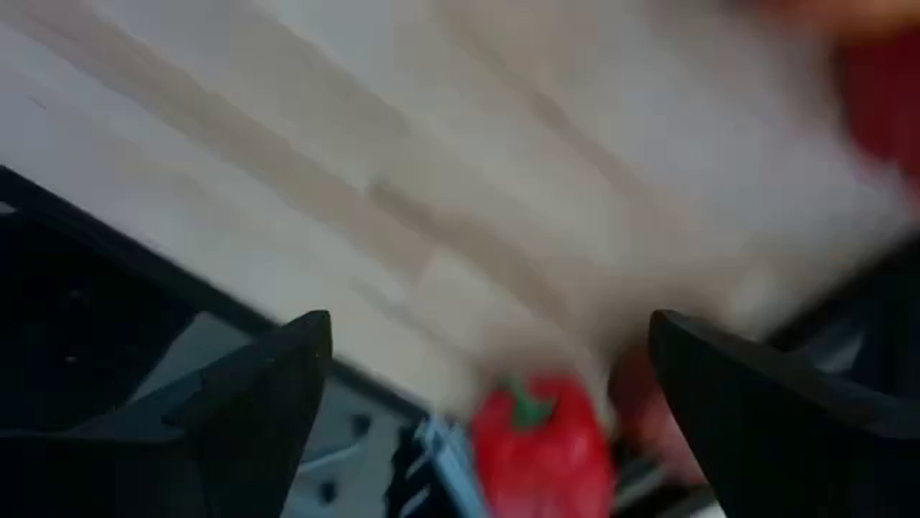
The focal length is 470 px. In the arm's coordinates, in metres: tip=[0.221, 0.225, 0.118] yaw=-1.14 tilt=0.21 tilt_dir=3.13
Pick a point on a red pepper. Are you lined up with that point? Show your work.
Red pepper: at (544, 466)
Going straight down, the gripper lands at: (506, 158)
Error right in the image: about 0.027 m
Error up in the image: about -0.129 m
Image right, in the arm's axes = (cos(yaw), sin(yaw)) = (cos(-1.14), sin(-1.14)) = (0.418, -0.909)
Image up, in the arm's axes = (-sin(yaw), cos(yaw)) = (0.909, 0.418)
Move = error right * image right + error up * image up = 0.027 * (0.418, -0.909) + (-0.129) * (0.909, 0.418) = (-0.106, -0.078) m
New position = tip + move = (0.221, 0.225) + (-0.106, -0.078) = (0.115, 0.147) m
Distance to move = sqrt((-0.106)^2 + (-0.078)^2) = 0.132 m
Lined up (within 0.02 m)? 0.132 >= 0.02, so no
